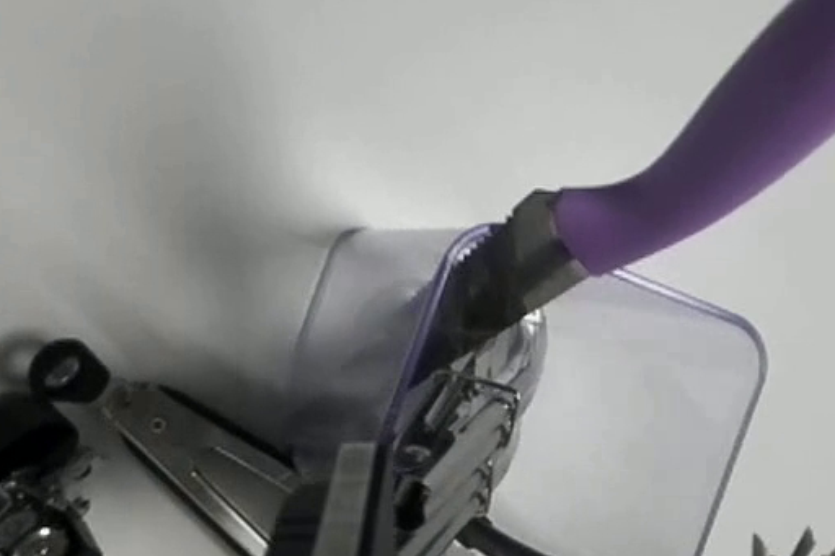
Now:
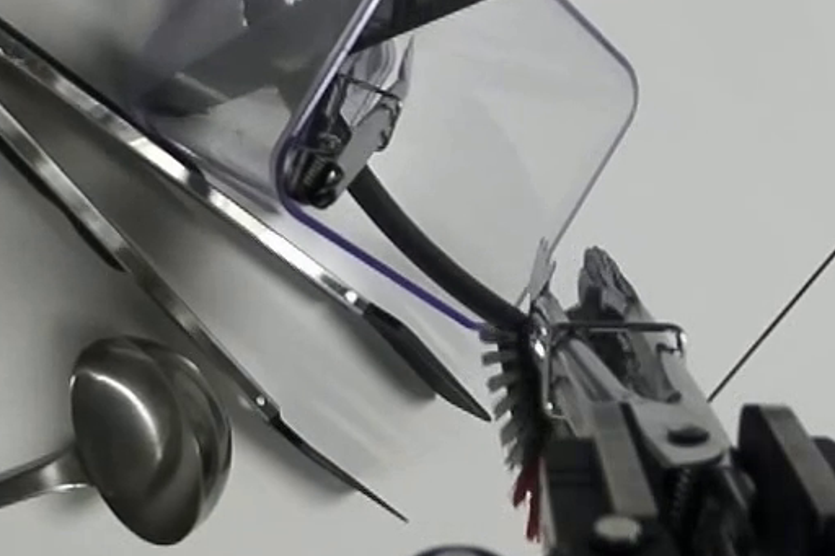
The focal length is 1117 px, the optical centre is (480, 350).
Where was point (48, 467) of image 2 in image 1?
out of view
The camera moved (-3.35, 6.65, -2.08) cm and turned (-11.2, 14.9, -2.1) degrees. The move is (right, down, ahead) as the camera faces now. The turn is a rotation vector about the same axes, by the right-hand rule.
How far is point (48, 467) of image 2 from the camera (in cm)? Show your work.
Same point in image 1: out of view, so can't triangulate
Depth ~ 47.5 cm
